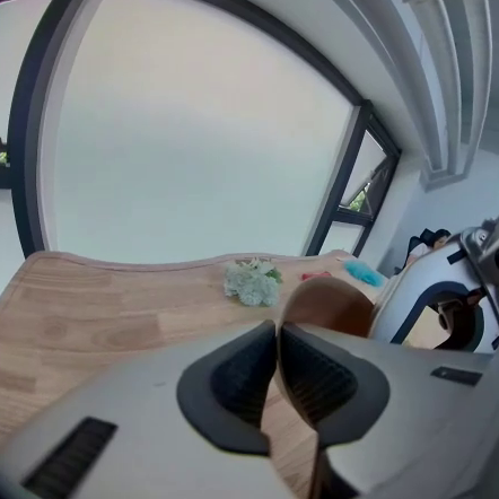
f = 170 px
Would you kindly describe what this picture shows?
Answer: A robot gripper with dark fingertips reaches over a wooden table holding pale flowers and a few other items, with large frosted windows behind it and a second robot arm or gripper on the right.
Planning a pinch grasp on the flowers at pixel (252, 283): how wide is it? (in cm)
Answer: 13.6
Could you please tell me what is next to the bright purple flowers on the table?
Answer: The flowers are actually pale white-green rather than purple, and a small red item lies next to them.
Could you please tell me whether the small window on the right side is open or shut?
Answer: It looks tilted open.
